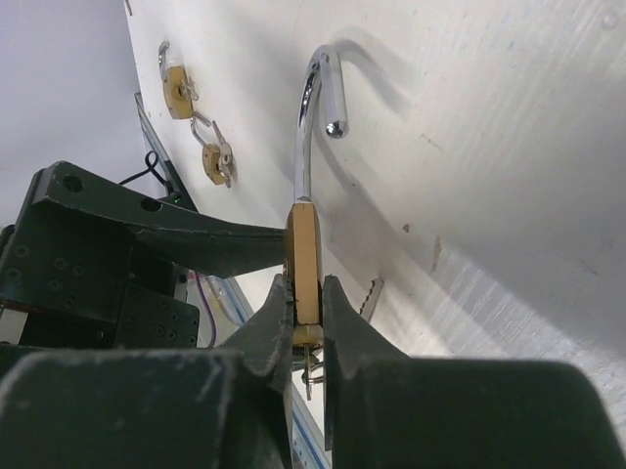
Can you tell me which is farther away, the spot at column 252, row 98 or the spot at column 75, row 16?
spot at column 75, row 16

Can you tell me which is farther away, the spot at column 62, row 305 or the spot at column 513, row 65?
spot at column 62, row 305

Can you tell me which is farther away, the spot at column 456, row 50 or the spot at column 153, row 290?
spot at column 153, row 290

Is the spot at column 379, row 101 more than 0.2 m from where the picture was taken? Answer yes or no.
no

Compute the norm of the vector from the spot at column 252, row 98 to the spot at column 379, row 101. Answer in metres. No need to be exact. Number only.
0.12

